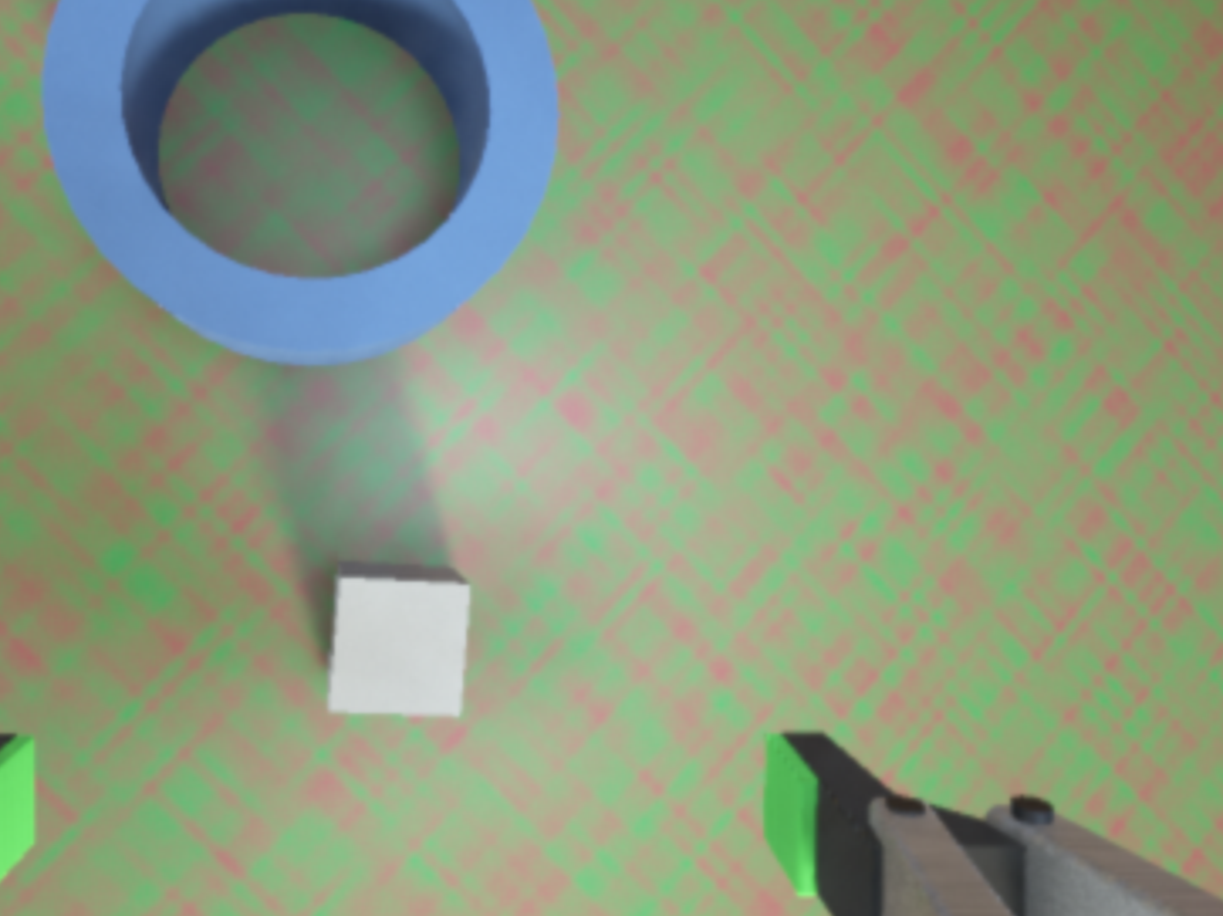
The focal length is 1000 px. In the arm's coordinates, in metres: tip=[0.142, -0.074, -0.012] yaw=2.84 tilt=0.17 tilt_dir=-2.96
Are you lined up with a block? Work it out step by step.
Block: pixel (396, 640)
Going straight down, the gripper lands at: (374, 664)
Error right in the image ≈ 0.005 m
Error up in the image ≈ 0.005 m
Image right, in the arm's axes = (cos(yaw), sin(yaw)) = (cos(2.84), sin(2.84)) = (-0.955, 0.297)
Image up, in the arm's axes = (-sin(yaw), cos(yaw)) = (-0.297, -0.955)
Move = error right × image right + error up × image up = 0.005 × (-0.955, 0.297) + 0.005 × (-0.297, -0.955) = (-0.006, -0.003) m
Goal = tip + move = (0.142, -0.074) + (-0.006, -0.003) = (0.136, -0.077) m
Length of the move = √((-0.006)² + (-0.003)²) = 0.007 m
Lined up (within 0.02 m)? 0.007 < 0.02, so yes
